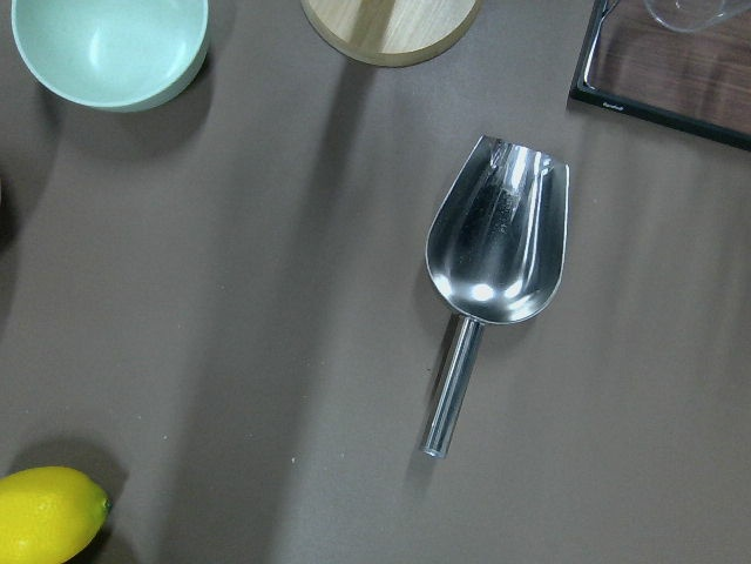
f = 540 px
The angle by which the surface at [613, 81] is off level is 2°.
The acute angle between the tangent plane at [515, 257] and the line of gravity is 78°.
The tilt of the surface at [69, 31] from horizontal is 51°.
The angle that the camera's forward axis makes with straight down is 4°.
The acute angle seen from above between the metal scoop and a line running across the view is 77°.
